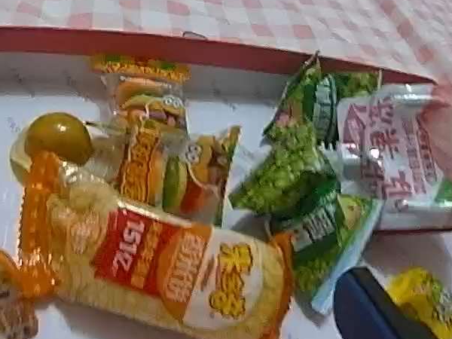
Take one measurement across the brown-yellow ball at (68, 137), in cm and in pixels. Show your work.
Physical span ≈ 2.9 cm
Edge pixels: (25, 132), (93, 141)
Span in the image = √((93 - 25)² + (141 - 132)²) = 69 px
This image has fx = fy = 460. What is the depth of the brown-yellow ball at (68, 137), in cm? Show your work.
Distance from the camera = focal length · physical span / span in the image = 460 · 2.9 / 69 = 19.3 cm
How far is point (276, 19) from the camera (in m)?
0.35
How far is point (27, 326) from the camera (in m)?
0.14
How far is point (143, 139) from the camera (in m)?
0.18
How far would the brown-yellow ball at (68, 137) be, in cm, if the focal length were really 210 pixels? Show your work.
Distance from the camera = focal length · physical span / span in the image = 210 · 2.9 / 69 = 8.8 cm
